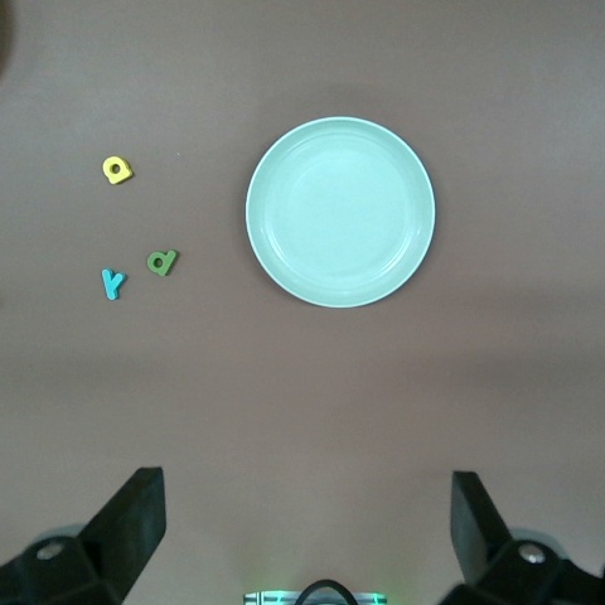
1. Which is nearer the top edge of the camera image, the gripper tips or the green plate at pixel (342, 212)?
the green plate at pixel (342, 212)
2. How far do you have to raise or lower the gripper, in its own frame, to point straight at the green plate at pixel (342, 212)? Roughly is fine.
up 116 mm
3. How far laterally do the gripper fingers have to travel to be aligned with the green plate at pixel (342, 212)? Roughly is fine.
right 12 mm
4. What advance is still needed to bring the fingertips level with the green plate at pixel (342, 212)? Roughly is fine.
384 mm
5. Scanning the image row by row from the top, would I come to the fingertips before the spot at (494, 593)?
yes
